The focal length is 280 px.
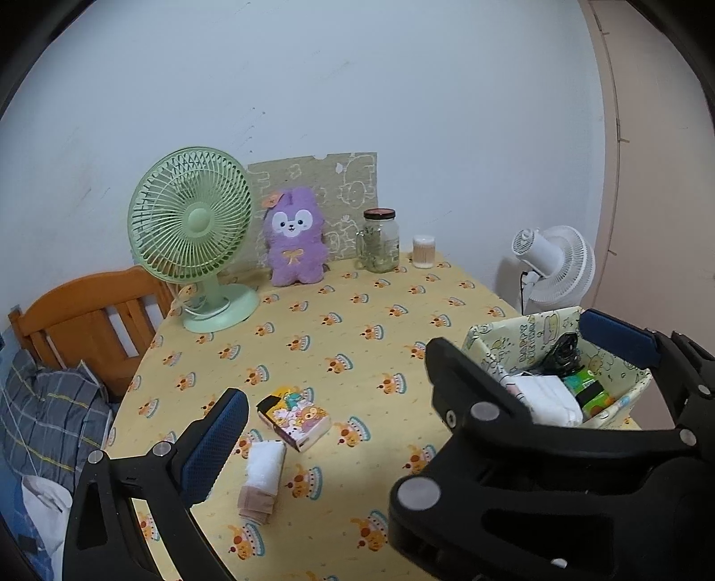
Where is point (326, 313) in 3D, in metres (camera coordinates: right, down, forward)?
(-0.061, 0.002, 0.490)

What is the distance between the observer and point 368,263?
63.5cm

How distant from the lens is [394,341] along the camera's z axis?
41.5 cm

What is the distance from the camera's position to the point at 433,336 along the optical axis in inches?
16.43

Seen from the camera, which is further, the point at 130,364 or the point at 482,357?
the point at 130,364

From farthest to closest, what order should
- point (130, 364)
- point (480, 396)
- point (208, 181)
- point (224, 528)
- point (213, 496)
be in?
point (130, 364) → point (208, 181) → point (213, 496) → point (224, 528) → point (480, 396)

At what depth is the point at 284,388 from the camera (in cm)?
30.6

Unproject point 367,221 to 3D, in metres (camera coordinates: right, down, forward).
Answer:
(0.015, -0.204, 0.591)

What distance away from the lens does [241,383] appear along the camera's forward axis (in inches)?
13.64

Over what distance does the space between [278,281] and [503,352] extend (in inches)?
18.84

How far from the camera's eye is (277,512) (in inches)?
7.76

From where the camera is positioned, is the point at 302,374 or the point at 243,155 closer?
the point at 302,374

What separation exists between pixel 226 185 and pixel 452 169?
0.585 metres

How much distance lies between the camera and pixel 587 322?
0.391 ft

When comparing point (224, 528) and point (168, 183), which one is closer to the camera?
point (224, 528)

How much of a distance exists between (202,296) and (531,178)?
1019 millimetres

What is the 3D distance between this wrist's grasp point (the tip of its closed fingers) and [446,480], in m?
0.087

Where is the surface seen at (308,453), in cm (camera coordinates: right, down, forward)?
(-5.4, 14.7, 25.7)

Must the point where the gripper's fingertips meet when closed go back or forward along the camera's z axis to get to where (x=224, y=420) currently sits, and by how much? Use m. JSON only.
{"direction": "back", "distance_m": 0.044}

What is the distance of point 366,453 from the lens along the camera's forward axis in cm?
25.6

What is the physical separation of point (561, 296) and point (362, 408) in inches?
26.61

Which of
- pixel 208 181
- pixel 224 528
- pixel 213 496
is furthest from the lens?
pixel 208 181

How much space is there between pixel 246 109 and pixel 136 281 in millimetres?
516

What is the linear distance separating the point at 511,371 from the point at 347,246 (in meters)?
0.523

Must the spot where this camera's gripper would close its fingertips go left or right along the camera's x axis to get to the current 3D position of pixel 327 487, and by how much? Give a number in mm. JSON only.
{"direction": "left", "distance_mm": 31}

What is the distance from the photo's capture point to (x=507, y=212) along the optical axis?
2.498 feet

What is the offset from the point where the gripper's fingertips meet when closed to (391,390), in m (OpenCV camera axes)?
(0.038, 0.062, 0.198)
